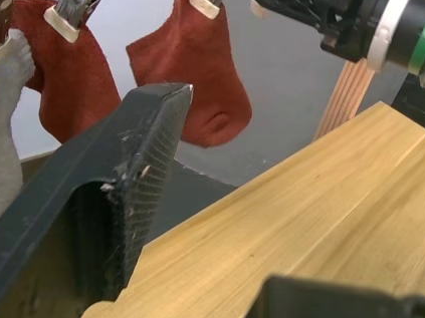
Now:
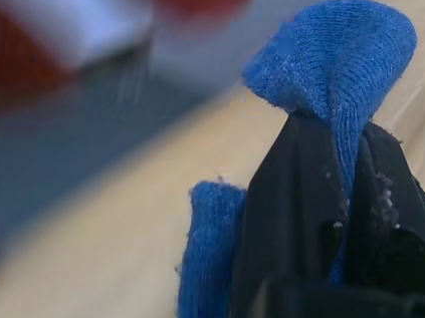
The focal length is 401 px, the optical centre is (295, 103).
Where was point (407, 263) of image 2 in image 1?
on the gripper
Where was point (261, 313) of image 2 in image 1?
on the gripper
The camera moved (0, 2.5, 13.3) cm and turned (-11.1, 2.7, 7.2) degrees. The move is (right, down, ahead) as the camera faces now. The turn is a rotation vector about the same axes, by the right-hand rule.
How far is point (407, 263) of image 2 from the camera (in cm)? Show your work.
Match in image 1: it moves with the camera, so can't triangulate
Depth ≈ 6.1 cm
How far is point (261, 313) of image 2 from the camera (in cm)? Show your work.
Match in image 1: it moves with the camera, so can't triangulate
Depth ≈ 4.9 cm
